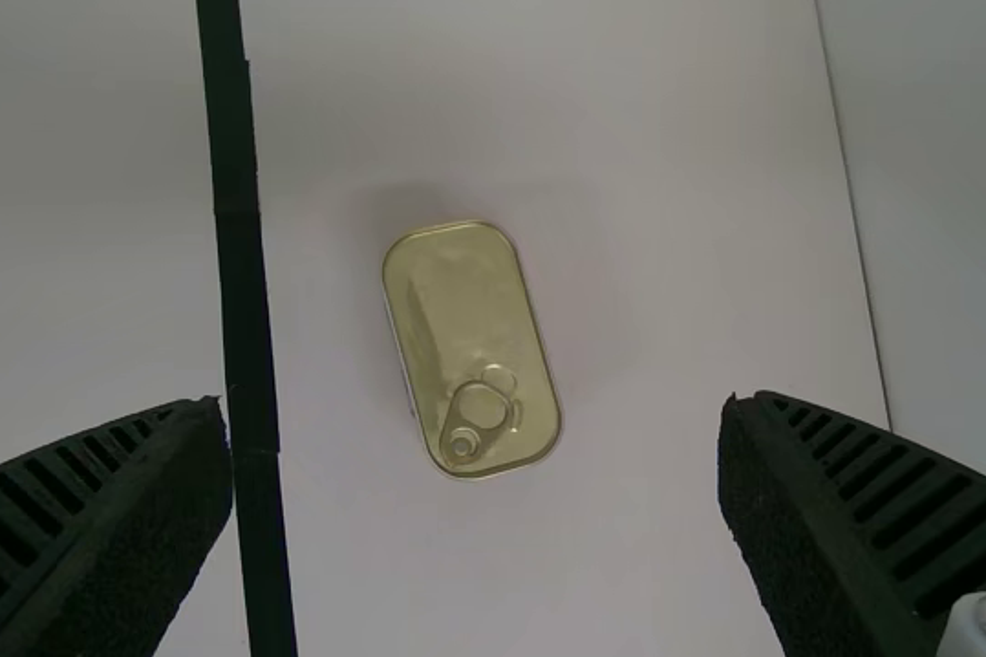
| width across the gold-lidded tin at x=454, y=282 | 5.4 cm. |
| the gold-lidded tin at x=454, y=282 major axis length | 10.0 cm. |
